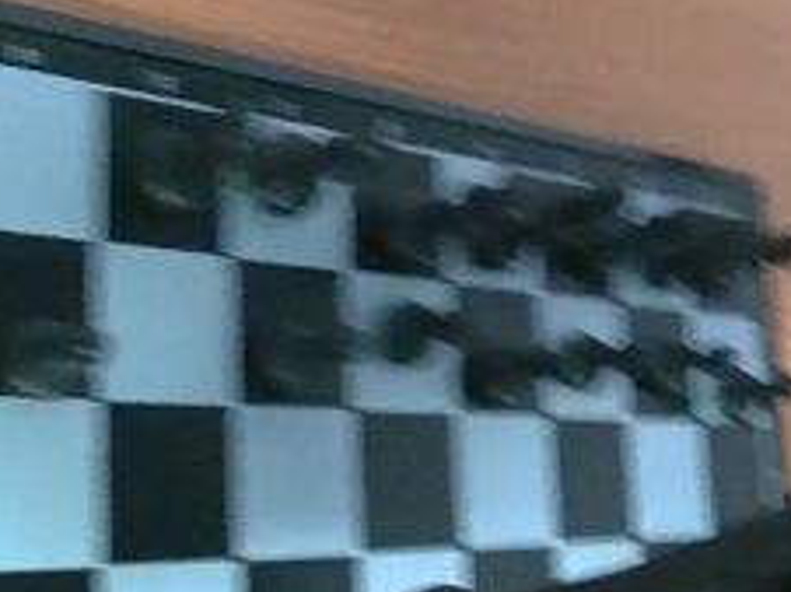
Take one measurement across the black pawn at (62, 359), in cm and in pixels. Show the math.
Real size ≈ 1.7 cm
Opposite edges: (8, 359), (103, 359)
Size in the image = 103 − 8 = 95 px
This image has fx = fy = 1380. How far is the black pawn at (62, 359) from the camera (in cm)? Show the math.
Distance = focal length × real size / size in the image = 1380 × 1.7 / 95 = 24.7 cm
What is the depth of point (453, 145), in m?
0.343
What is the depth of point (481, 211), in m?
0.340
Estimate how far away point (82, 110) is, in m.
0.275
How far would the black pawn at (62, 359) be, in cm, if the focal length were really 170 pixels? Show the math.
Distance = focal length × real size / size in the image = 170 × 1.7 / 95 = 3.0 cm
